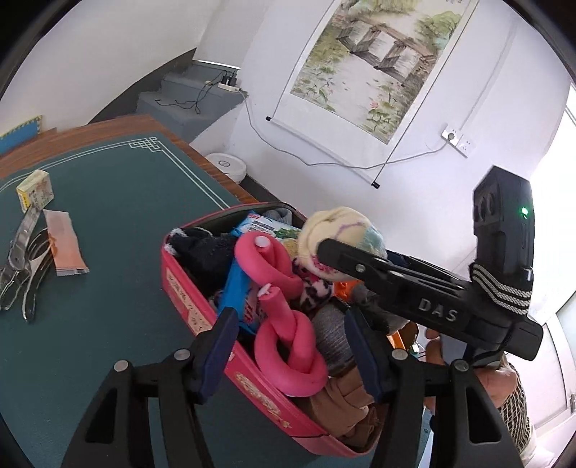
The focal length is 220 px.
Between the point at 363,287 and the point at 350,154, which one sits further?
the point at 350,154

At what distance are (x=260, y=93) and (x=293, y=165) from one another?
1.791 feet

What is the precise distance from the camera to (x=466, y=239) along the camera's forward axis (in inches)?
34.58

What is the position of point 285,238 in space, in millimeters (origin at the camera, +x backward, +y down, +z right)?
(-213, -14, -5)

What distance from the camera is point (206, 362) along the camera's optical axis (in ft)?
0.229

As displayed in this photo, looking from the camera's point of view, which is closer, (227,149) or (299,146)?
(299,146)

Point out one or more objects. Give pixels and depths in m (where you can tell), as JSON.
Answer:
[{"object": "knotted pink foam tube", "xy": [288, 324], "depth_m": 0.136}, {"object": "small cream carton", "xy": [34, 187]}, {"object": "hanging landscape scroll", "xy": [381, 57]}, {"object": "blue snack packet", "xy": [234, 288], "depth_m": 0.150}, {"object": "pink-orange sachet", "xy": [66, 244]}]

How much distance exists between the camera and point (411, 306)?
94 mm

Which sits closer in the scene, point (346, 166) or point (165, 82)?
point (346, 166)

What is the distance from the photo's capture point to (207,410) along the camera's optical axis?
13.6cm

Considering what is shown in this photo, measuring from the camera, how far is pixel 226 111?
1.186 m

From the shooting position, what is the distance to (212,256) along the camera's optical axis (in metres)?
0.166

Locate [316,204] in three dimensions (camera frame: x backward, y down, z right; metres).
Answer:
(-1.273, -0.287, 0.151)

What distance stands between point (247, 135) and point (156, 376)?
1.529m

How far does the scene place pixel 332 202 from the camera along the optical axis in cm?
121.4

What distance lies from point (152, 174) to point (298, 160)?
1034mm

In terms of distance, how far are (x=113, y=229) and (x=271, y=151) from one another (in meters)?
1.235

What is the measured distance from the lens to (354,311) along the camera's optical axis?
0.349ft
